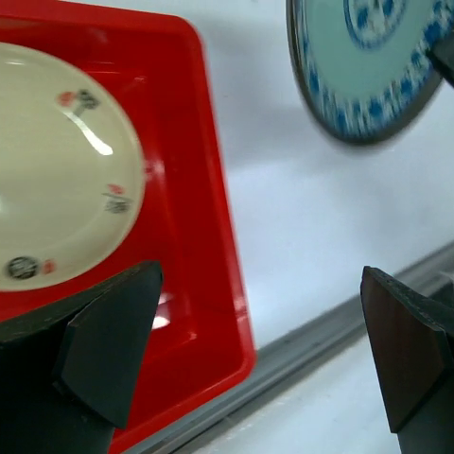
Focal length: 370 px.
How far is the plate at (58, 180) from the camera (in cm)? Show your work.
Real span ≈ 14.7 cm
Opposite edges: (57, 59), (57, 283)
Span in the image = 283 - 59 = 224 px
Distance from the camera = focal length · real span / span in the image = 370 · 14.7 / 224 = 24.3 cm
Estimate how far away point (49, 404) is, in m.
0.078
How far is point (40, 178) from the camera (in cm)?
24.9
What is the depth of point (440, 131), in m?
0.673
